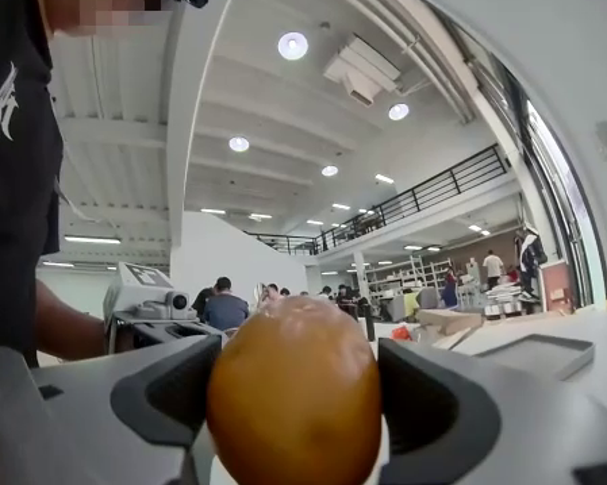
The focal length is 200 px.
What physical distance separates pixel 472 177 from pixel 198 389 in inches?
239.48

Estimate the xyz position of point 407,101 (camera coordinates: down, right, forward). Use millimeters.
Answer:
(-3678, 2768, 4409)

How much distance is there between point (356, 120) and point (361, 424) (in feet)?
20.151

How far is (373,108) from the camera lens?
4.611 meters

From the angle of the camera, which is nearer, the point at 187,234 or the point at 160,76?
the point at 160,76

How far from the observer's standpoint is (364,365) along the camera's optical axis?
0.089 metres

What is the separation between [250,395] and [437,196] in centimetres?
601.8

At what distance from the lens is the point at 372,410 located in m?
0.080

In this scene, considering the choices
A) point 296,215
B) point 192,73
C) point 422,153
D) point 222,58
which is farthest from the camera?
point 296,215

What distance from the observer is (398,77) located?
3820mm

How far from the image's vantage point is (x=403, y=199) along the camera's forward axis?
5486 millimetres

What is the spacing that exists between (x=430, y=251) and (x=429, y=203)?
2.128 metres

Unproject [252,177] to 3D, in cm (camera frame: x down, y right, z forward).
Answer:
(-212.5, -167.1, 634.8)

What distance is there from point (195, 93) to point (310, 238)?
7.073 meters

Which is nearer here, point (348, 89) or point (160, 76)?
point (160, 76)

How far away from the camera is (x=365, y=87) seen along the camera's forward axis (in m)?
3.754

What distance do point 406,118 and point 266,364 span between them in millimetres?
6979

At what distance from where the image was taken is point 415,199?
5217 mm

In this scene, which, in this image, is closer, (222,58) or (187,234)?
(222,58)

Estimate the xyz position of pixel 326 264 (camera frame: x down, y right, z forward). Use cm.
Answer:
(80.0, 85.0, 745.9)

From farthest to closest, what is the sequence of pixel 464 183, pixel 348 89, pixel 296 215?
pixel 296 215 > pixel 464 183 > pixel 348 89

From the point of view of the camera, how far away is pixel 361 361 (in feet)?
0.293

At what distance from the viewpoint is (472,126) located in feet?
13.092
